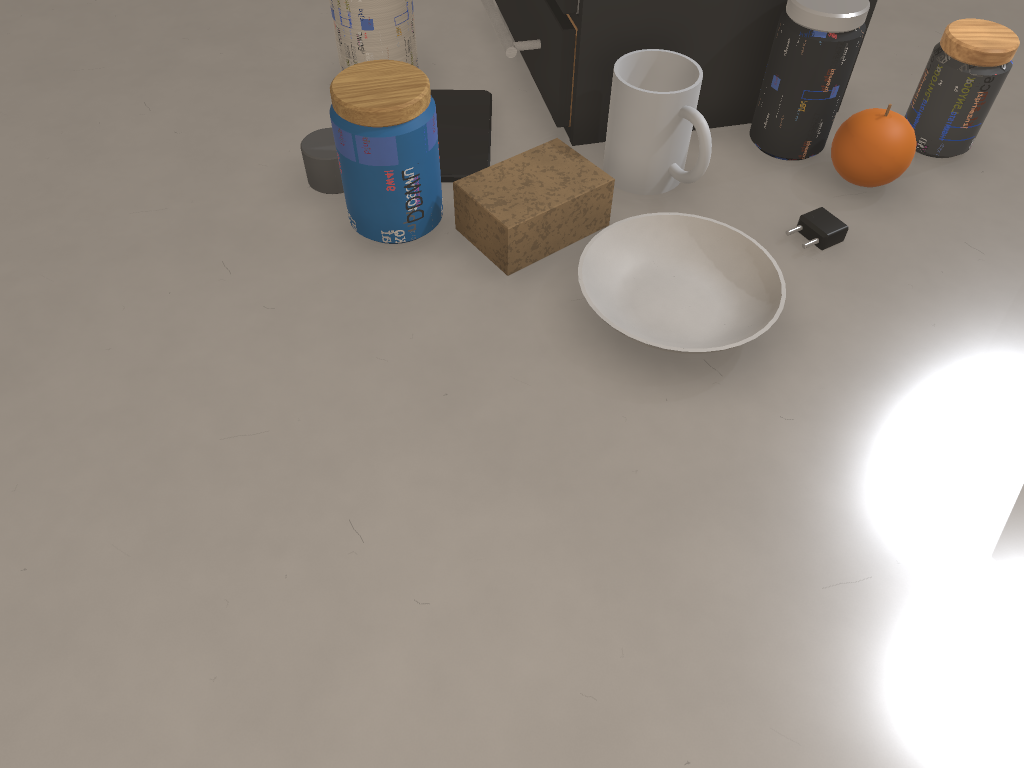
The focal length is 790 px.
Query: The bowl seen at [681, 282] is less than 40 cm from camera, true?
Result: nope
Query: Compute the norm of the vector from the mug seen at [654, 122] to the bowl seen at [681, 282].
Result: 13.6 cm
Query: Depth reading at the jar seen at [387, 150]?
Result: 57.7 cm
